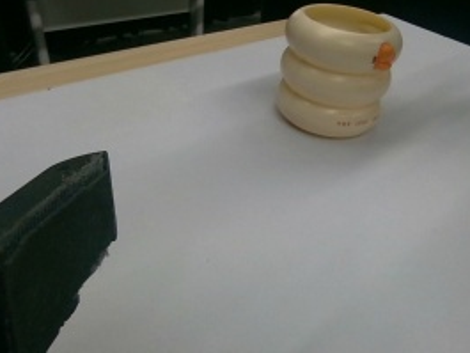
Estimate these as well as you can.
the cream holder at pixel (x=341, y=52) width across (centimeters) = 9.5
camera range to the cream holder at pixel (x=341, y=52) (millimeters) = 302
